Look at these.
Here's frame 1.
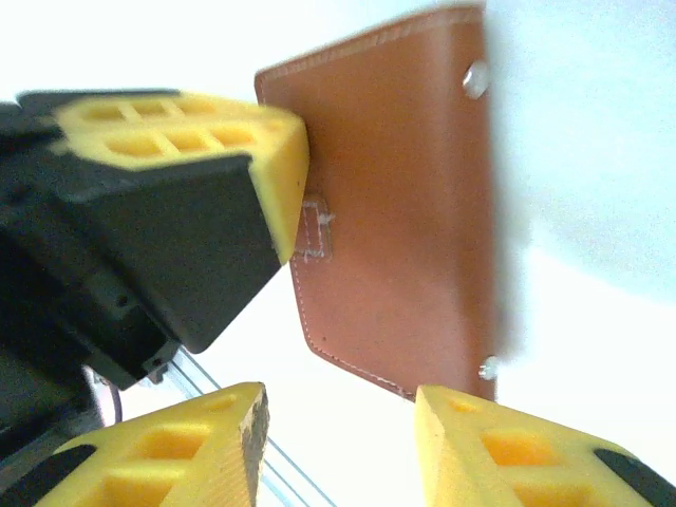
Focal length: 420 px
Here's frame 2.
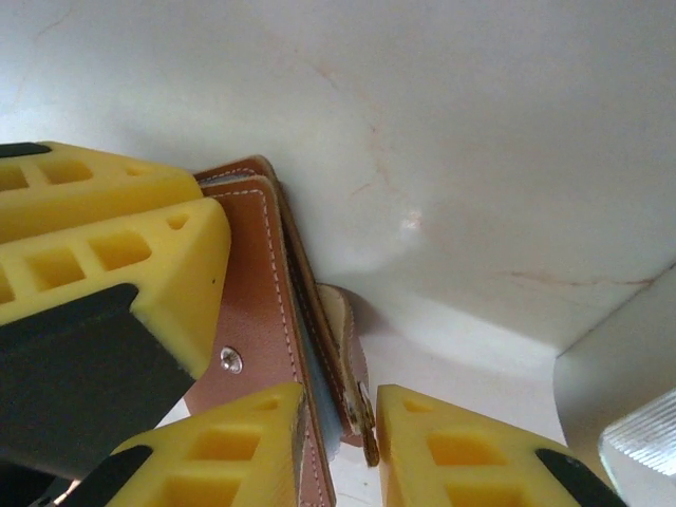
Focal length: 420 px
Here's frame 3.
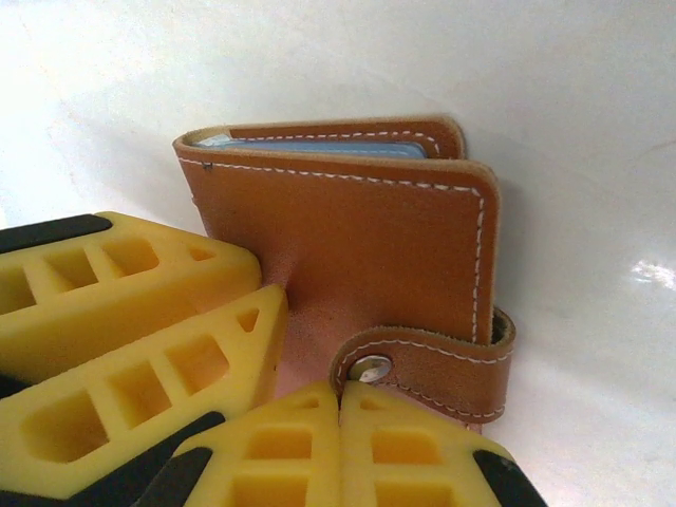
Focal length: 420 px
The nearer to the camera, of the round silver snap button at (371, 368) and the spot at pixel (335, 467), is the spot at pixel (335, 467).
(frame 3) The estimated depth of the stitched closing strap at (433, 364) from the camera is 8.4 cm.
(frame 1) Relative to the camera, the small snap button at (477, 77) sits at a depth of 9.3 cm.
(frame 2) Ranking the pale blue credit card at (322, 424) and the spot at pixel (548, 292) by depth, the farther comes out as the pale blue credit card at (322, 424).
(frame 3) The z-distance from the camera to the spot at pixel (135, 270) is 10.0 cm.
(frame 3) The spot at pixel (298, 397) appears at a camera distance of 8.1 cm.
